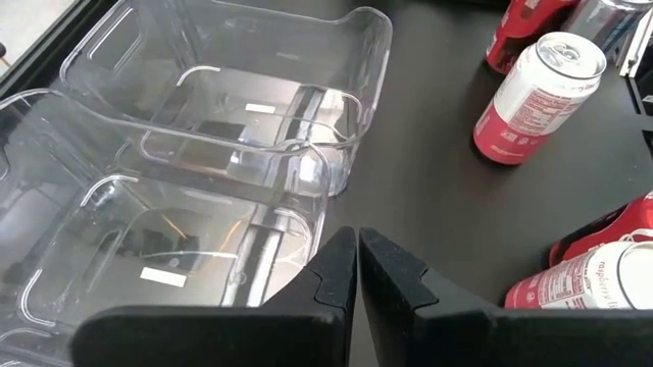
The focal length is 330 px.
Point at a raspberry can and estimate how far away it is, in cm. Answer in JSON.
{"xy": [552, 81], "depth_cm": 26.2}
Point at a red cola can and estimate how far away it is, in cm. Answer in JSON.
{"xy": [534, 16], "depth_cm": 36.1}
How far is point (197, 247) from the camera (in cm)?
30.0
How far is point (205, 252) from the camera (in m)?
0.298
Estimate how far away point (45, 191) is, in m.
0.286
